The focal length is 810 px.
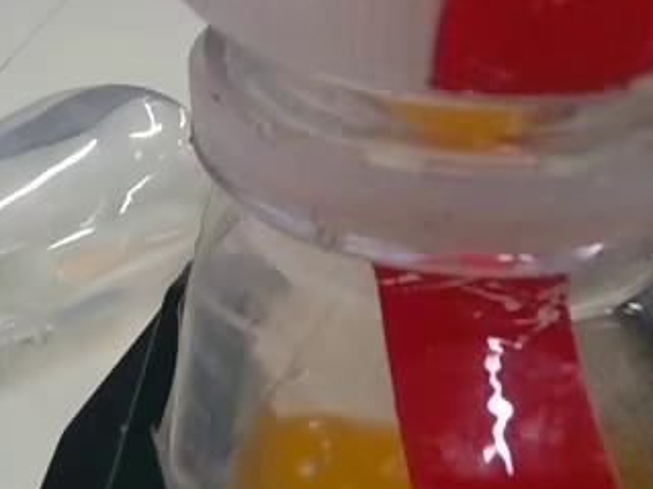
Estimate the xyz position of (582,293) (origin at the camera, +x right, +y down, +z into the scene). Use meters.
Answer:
(0.019, 0.004, 0.061)

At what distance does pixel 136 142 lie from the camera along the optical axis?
0.828 feet

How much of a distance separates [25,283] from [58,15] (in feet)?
1.012

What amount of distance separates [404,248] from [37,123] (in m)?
0.213

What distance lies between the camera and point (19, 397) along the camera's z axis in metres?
0.243

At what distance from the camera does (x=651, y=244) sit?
0.198 ft

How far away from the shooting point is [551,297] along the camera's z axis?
0.060m

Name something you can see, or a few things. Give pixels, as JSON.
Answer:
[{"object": "wine glass", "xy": [56, 209]}]

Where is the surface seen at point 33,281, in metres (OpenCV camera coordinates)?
(-0.086, 0.011, 0.242)

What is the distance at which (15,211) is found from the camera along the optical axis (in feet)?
0.759

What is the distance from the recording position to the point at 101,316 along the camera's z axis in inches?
10.58

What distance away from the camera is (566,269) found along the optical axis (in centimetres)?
6.0

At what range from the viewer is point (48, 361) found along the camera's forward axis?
255 mm
